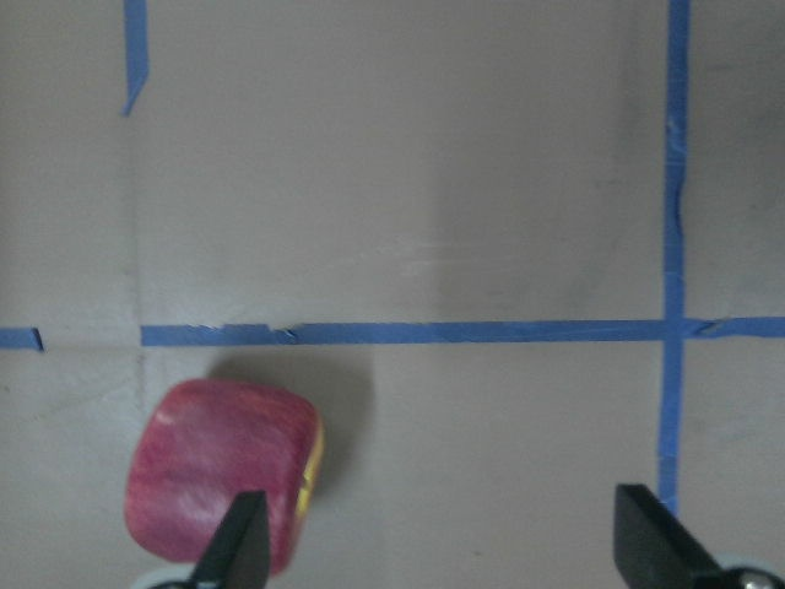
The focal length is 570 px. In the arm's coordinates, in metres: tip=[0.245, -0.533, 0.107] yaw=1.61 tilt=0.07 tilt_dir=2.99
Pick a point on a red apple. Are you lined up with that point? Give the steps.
Red apple: pixel (218, 438)
Going straight down, the gripper lands at: (417, 406)
Gap right in the image ≈ -0.080 m
Gap up in the image ≈ 0.000 m
Image right, in the arm's axes = (cos(yaw), sin(yaw)) = (cos(1.61), sin(1.61)) = (-0.039, 0.999)
Image up, in the arm's axes = (-sin(yaw), cos(yaw)) = (-0.999, -0.039)
Move = gap right × image right + gap up × image up = -0.080 × (-0.039, 0.999) + 0.000 × (-0.999, -0.039) = (0.003, -0.080) m
New position = tip + move = (0.245, -0.533) + (0.003, -0.080) = (0.248, -0.613) m
Length of the move = √(0.003² + (-0.080)²) = 0.080 m
Lined up (within 0.02 m)? 0.080 ≥ 0.02, so no
